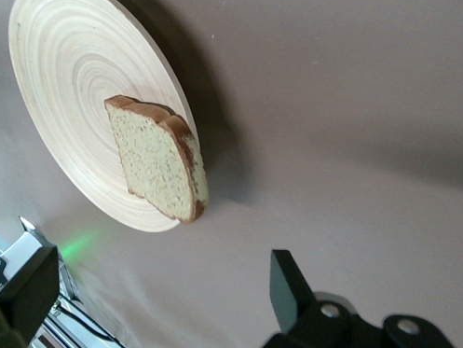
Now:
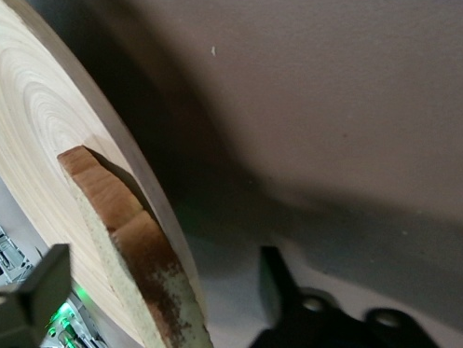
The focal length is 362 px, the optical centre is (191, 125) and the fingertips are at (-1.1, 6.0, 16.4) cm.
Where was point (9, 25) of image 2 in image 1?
[92, 17]
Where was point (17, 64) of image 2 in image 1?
[80, 42]
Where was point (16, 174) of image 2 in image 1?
[50, 125]
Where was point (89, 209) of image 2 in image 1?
[138, 119]
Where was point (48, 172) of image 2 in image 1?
[80, 121]
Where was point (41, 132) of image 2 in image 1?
[82, 91]
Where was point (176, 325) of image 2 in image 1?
[191, 162]
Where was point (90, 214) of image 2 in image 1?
[138, 122]
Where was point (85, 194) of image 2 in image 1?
[135, 112]
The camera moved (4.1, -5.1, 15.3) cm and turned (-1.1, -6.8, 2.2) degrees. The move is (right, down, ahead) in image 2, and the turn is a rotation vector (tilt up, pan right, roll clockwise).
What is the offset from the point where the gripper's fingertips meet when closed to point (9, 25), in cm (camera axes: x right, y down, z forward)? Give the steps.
Same point in image 1: (92, 17)
Lens distortion: small
With the camera's turn undone = (92, 17) rotated by (1.1, 6.8, -2.2) degrees = (132, 15)
Disparity in x = 132 - 9 = 123 px
Pixels from centre = 132 - 191 = -59 px
Depth = (focal length * move right - pixels from centre * move ahead) / disparity = (362 * 4.1 - (-59) * 15.3) / 123 = (1484.2 - (-902.7)) / 123 = 2386.9 / 123 = 19.4 cm
Right of the camera = (x - centre x) * depth / focal length = (9 - 191) * 19.4 / 362 = -9.8 cm
Down from the camera = (y - centre y) * depth / focal length = (25 - 125) * 19.4 / 362 = -5.4 cm
From the fingertips = (right, down, depth) - fingertips = (-9.8, -5.4, 19.4) - (-1.1, 6.0, 16.4) = (-8.7, -11.4, 3.0) cm
If I closed now, would that point be between the fingertips? no
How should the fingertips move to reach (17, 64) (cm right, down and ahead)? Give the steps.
Same point in image 1: (80, 42)
Lens distortion: small
With the camera's turn undone = (80, 42) rotated by (1.1, 6.8, -2.2) degrees = (122, 41)
Disparity in x = 122 - 17 = 105 px
Pixels from centre = 122 - 191 = -69 px
Depth = (focal length * move right - pixels from centre * move ahead) / disparity = (362 * 4.1 - (-69) * 15.3) / 105 = (1484.2 - (-1055.7)) / 105 = 2539.9 / 105 = 24.2 cm
Right of the camera ~ -11.8 cm
Down from the camera ~ -4.1 cm
From the fingertips = (right, down, depth) - fingertips = (-11.8, -4.1, 24.2) - (-1.1, 6.0, 16.4) = (-10.7, -10.1, 7.8) cm
If I closed now, would that point be between the fingertips? no
